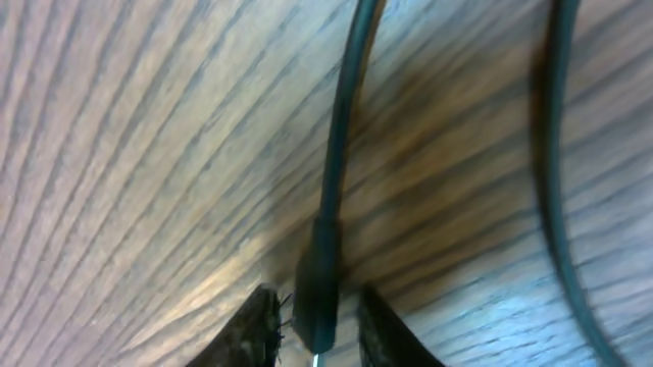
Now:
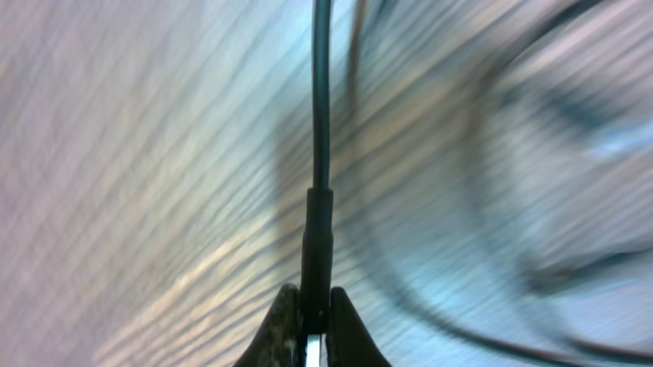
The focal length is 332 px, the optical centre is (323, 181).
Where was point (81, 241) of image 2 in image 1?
[111, 173]
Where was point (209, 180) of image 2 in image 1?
[308, 64]
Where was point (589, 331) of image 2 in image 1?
out of view
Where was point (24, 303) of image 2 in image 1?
[50, 258]
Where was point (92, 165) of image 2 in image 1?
[122, 47]
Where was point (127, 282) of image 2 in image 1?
[172, 240]
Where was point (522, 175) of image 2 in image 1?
out of view
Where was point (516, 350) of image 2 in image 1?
out of view
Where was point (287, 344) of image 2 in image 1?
on the gripper
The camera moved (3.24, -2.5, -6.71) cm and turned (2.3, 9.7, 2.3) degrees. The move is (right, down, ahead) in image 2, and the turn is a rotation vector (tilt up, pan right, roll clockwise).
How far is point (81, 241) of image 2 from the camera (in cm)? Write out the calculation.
In image 1: (111, 173)
Lens distortion: small
Without the rotation = (111, 173) rotated by (-2.3, -9.7, -2.3) degrees = (21, 197)
Disparity in x = 21 - 81 = -60 px
Pixels from centre = 21 - 323 = -302 px
Depth = (focal length * move right - pixels from centre * move ahead) / disparity = (332 * 3.24 - (-302) * (-6.71)) / (-60) = (1075.68 - 2026.42) / (-60) = -950.74 / (-60) = 15.8 cm
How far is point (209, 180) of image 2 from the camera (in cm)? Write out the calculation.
In image 1: (308, 64)
Lens distortion: small
Without the rotation = (308, 64) rotated by (-2.3, -9.7, -2.3) degrees = (247, 78)
Disparity in y = 78 - 180 = -102 px
Pixels from centre = 78 - 181 = -103 px
Depth = (focal length * move down - pixels from centre * move ahead) / disparity = (332 * (-2.5) - (-103) * (-6.71)) / (-102) = (-830 - 691.13) / (-102) = -1521.13 / (-102) = 14.9 cm
